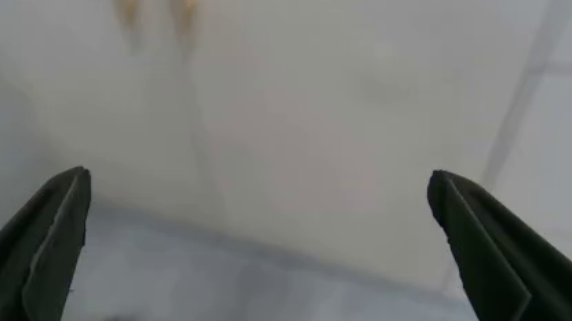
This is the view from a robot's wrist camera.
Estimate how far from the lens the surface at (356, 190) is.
Looking through the camera, the surface at (356, 190) is about 68.7 cm away.

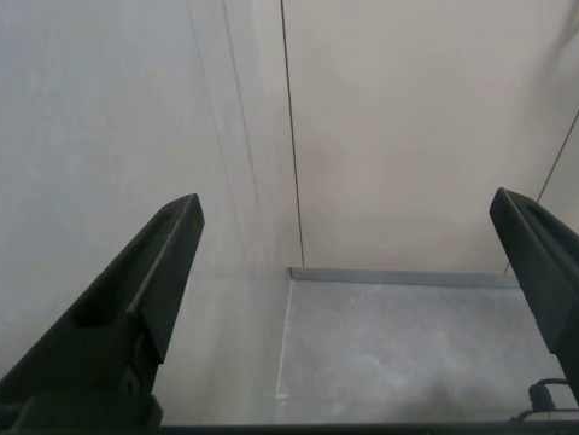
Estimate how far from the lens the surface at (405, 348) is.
Looking through the camera, the surface at (405, 348) is about 76.4 cm away.

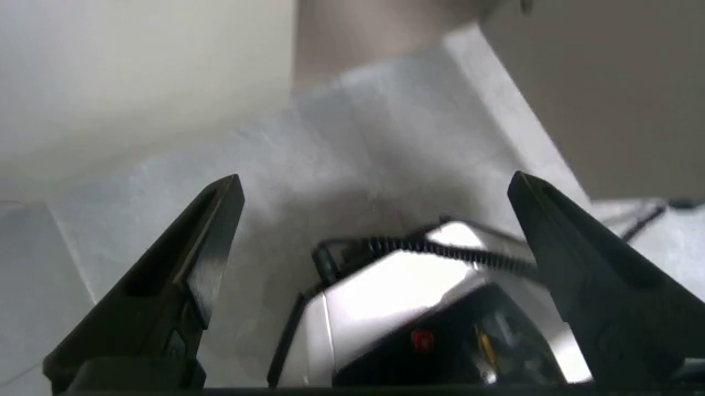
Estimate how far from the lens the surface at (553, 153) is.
Looking through the camera, the surface at (553, 153) is about 78.6 cm away.

